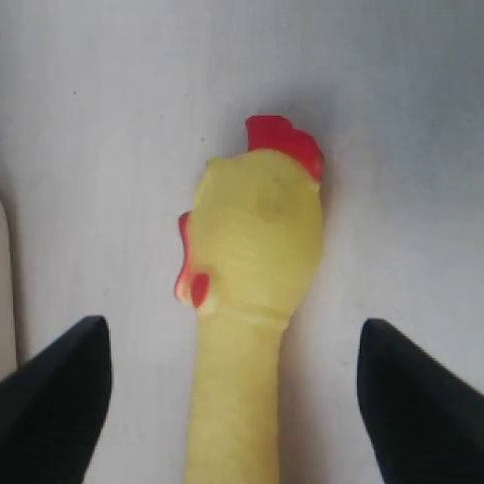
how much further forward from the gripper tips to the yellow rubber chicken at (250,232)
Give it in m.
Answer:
around 0.03 metres
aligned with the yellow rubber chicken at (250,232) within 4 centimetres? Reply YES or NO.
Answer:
YES
